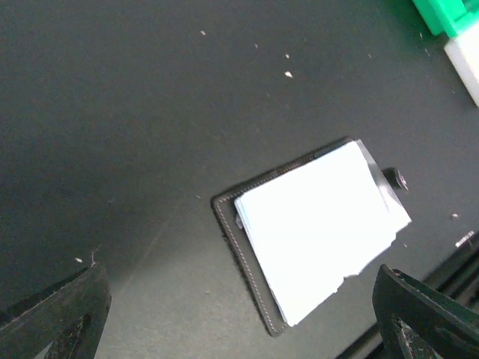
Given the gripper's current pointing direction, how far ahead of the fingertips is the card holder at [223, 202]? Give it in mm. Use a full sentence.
For the fingertips to be even with the card holder at [223, 202], the arm must advance 103 mm.
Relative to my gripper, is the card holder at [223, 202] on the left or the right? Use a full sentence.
Compared with the jaws, the card holder at [223, 202] is off to the left.
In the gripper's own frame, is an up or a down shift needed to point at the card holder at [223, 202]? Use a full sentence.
To aim directly at the card holder at [223, 202], the end effector must shift, in its own frame, down.
